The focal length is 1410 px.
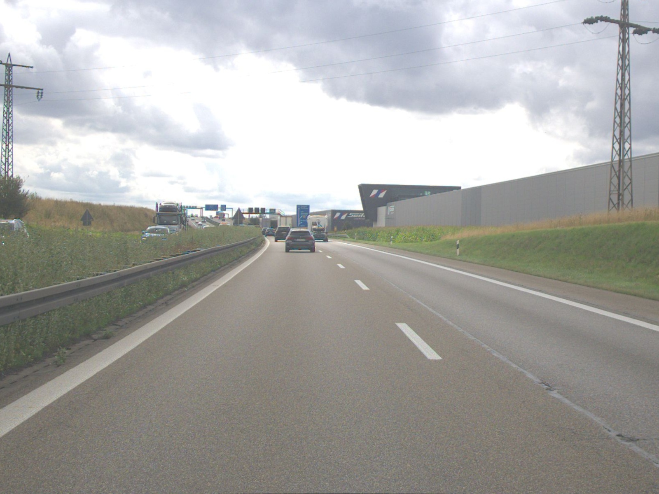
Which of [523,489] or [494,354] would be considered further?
[494,354]

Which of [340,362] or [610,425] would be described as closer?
[610,425]

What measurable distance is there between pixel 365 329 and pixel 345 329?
0.95ft

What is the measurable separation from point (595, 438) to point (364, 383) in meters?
3.77

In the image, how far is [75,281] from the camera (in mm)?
18968

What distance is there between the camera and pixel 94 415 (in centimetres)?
1118

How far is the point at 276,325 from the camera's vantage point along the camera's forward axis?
21.5 metres

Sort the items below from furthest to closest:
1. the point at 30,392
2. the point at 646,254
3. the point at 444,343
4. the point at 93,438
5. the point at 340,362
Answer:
the point at 646,254
the point at 444,343
the point at 340,362
the point at 30,392
the point at 93,438

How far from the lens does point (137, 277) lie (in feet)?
79.3

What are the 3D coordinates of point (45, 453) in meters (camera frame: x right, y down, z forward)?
(-1.90, 1.37, 9.45)

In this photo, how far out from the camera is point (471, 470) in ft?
29.1

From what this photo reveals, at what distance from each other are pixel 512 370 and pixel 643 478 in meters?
6.17

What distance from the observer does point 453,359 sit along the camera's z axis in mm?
16207

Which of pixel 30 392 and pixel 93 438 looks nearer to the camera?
pixel 93 438

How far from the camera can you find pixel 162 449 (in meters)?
9.67

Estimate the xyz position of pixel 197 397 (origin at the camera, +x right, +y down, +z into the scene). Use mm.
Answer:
(-1173, 1331, 12521)

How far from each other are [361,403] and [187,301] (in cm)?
1646

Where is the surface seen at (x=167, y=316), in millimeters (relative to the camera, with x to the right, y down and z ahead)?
(-2719, 1152, 23592)

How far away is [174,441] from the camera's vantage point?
391 inches

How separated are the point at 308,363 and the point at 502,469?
271 inches

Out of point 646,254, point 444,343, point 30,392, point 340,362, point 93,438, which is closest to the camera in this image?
point 93,438

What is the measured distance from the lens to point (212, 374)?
14426 mm

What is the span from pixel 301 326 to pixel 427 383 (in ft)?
25.1
